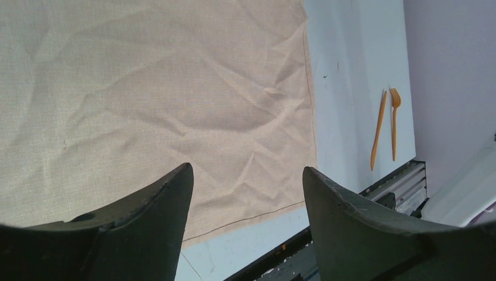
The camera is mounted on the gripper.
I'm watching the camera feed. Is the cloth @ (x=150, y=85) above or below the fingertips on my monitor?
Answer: above
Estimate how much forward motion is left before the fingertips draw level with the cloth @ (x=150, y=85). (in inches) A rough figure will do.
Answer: approximately 6 in
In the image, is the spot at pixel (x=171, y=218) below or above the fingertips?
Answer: below
